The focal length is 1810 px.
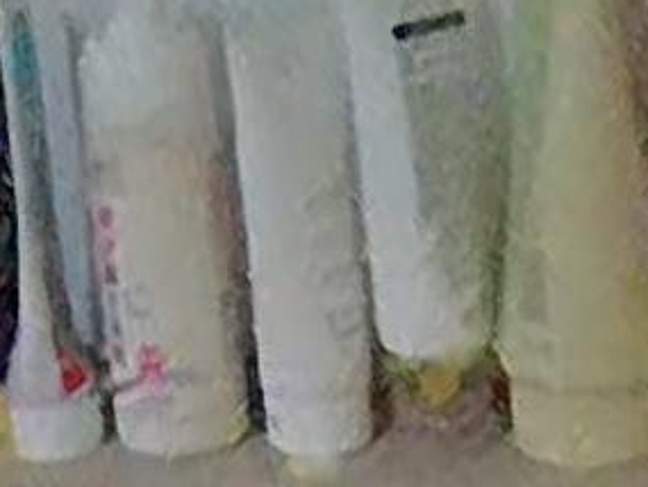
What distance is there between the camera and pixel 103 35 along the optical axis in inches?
24.15

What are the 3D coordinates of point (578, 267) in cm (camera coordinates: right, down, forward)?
(8.2, 0.8, 59.4)

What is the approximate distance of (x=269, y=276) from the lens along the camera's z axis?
60.9 centimetres

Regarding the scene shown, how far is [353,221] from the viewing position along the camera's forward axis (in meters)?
0.611

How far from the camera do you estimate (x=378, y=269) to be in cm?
61.4

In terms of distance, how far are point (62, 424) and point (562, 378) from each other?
176 mm

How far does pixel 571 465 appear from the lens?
0.616 metres

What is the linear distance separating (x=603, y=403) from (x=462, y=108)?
108 mm

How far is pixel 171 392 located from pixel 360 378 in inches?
2.58

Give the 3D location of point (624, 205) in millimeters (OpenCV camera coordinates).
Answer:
(96, -12, 590)

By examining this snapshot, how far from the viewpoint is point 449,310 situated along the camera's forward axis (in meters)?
0.619

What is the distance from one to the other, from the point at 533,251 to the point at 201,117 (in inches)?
4.61

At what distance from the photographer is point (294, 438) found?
0.643 metres

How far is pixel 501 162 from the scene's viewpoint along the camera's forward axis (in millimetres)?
595

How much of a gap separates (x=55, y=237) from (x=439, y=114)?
0.444 feet

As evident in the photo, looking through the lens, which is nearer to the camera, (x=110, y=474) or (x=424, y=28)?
(x=424, y=28)

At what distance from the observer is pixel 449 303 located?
0.619 meters

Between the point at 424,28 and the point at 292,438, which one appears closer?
the point at 424,28

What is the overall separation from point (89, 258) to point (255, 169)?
0.219 ft

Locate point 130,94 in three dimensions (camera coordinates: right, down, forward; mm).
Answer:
(-66, -51, 614)

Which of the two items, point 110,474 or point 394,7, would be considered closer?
point 394,7
